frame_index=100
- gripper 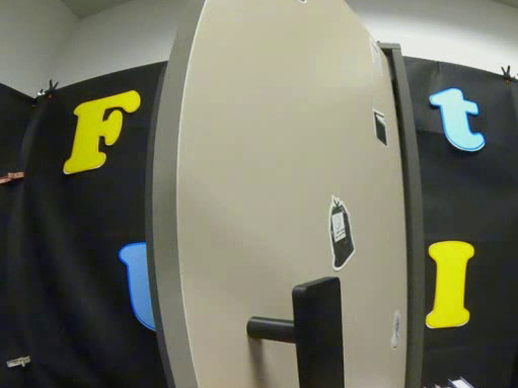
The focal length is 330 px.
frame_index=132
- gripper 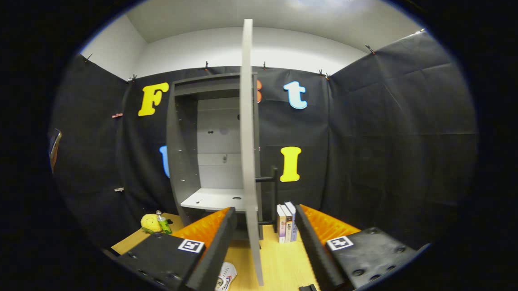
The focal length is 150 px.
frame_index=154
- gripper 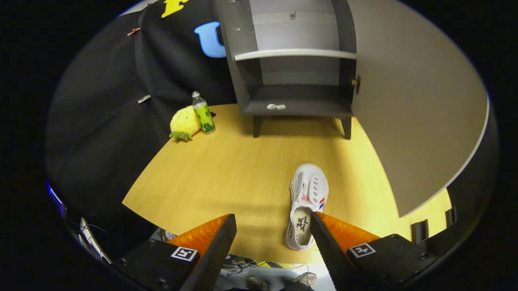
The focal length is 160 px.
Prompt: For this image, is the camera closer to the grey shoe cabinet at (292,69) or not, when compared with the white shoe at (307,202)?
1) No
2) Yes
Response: 1

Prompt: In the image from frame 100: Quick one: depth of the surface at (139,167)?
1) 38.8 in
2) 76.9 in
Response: 1

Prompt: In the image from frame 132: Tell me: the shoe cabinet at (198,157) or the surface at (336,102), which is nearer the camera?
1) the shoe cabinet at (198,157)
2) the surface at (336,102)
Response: 1

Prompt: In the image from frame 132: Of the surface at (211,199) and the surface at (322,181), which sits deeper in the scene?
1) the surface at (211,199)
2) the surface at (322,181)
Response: 2

